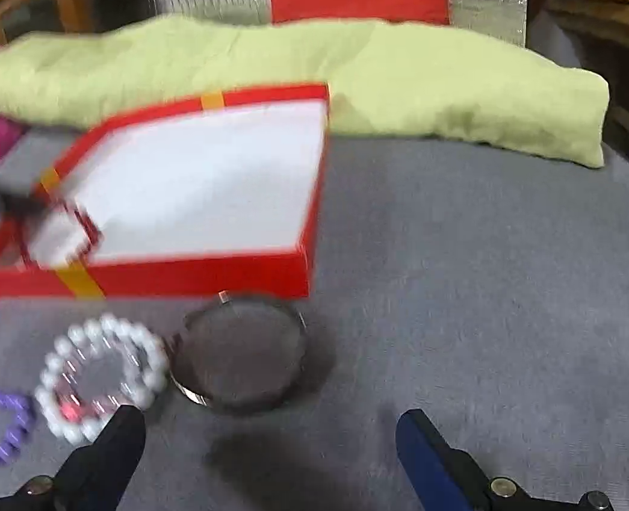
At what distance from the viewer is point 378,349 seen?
156 millimetres

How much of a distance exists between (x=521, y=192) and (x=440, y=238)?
115mm

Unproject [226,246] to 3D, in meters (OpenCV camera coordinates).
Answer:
(-0.050, -0.006, 0.207)

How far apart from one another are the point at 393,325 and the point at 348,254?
0.176 ft

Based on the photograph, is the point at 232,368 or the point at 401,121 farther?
the point at 401,121

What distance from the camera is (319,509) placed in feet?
0.339

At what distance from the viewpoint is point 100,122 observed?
37.8 centimetres

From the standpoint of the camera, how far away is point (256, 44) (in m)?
0.370

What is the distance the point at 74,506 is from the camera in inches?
2.05

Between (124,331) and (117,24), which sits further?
(117,24)

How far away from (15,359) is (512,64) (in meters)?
0.481

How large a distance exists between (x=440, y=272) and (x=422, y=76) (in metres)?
0.237

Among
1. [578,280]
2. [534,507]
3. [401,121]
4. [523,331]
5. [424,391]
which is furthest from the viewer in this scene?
[401,121]

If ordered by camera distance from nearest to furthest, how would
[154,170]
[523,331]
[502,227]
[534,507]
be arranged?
1. [534,507]
2. [523,331]
3. [502,227]
4. [154,170]

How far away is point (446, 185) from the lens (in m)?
0.269

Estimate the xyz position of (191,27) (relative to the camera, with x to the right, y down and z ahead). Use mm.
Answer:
(-209, -439, 572)

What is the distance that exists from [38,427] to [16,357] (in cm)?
5.6

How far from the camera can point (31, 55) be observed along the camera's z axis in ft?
1.223

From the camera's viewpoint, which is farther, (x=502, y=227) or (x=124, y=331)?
(x=502, y=227)

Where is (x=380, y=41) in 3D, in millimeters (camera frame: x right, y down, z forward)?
(83, -253, 380)

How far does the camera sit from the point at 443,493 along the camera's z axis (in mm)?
73

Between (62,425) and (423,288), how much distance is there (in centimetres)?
18.4

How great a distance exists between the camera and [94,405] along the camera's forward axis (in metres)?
0.131
